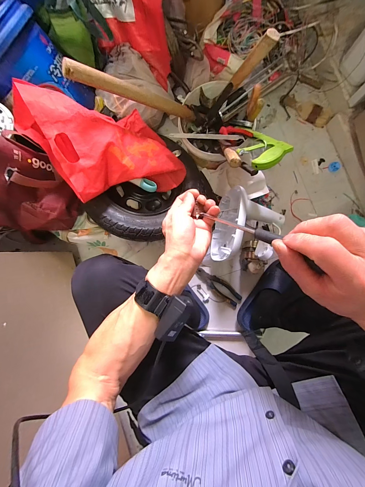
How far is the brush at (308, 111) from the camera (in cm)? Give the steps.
Edges: (284, 99), (329, 120)
True size across the view ≈ 17.6 cm
Size in the image = √((329 − 284)² + (120 − 99)²) = 50 px
Focal length ≈ 210 px
Depth = focal length × true size ÷ size in the image = 210 × 17.6 ÷ 50 = 73.9 cm
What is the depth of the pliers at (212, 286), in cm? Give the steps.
Edges: (198, 269), (239, 303)
True size across the view ≈ 19.2 cm
Size in the image = √((239 − 198)² + (303 − 269)²) = 53 px
Depth = focal length × true size ÷ size in the image = 210 × 19.2 ÷ 53 = 76.1 cm
